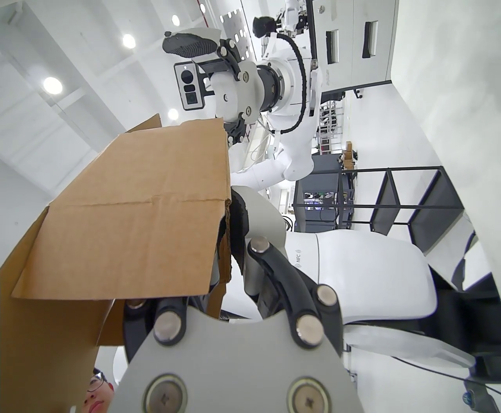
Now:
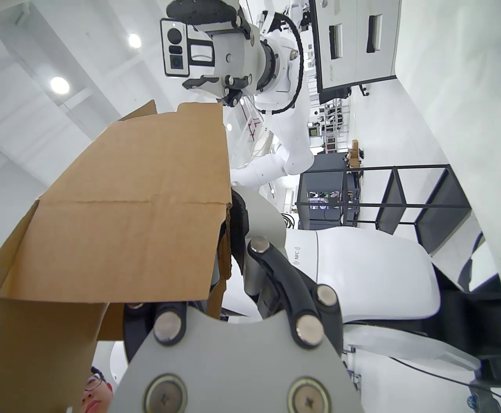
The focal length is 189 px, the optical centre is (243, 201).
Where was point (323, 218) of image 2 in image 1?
[319, 219]
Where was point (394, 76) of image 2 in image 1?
[389, 81]
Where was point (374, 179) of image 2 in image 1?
[368, 180]
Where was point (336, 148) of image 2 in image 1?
[330, 150]
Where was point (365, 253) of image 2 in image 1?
[364, 255]
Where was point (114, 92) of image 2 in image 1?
[108, 93]
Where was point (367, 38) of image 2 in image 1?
[363, 44]
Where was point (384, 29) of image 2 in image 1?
[380, 35]
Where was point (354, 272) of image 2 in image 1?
[353, 274]
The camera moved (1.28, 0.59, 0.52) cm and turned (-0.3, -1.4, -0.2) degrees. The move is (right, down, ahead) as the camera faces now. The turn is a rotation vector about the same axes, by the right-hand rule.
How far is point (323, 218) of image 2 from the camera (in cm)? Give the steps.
Same point in image 1: (319, 219)
Lens distortion: small
Corrected for the turn = (319, 219) rotated by (0.3, 1.4, 0.2) degrees = (324, 218)
Parallax in x = 324 - 323 = 1 px, too small to triangulate
Depth ≈ 365.2 cm
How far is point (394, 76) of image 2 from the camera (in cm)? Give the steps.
Same point in image 1: (389, 81)
Lens distortion: too large to triangulate
Depth ≈ 69.8 cm
